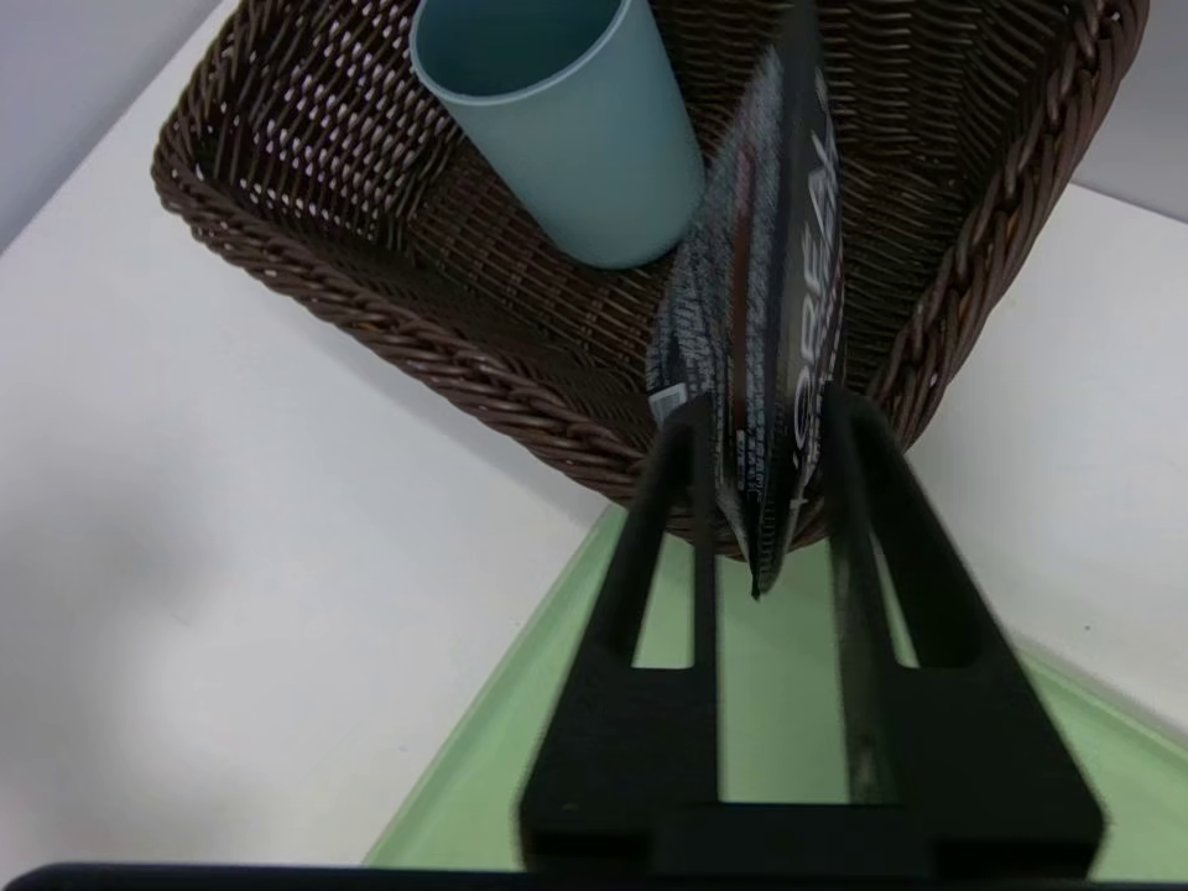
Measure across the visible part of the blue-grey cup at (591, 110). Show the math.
Physical size ≈ 6.7 cm
Edges: (480, 150), (675, 81)
Apparent size = √((675 - 480)² + (150 - 81)²) = 207 px
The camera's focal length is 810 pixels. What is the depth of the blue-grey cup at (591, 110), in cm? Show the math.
Distance = focal length × physical size / apparent size = 810 × 6.7 / 207 = 26.2 cm
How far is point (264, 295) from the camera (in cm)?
39.1
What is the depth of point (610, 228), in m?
0.291
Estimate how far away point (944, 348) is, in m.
0.190
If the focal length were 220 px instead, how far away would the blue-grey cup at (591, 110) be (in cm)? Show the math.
Distance = focal length × physical size / apparent size = 220 × 6.7 / 207 = 7.1 cm
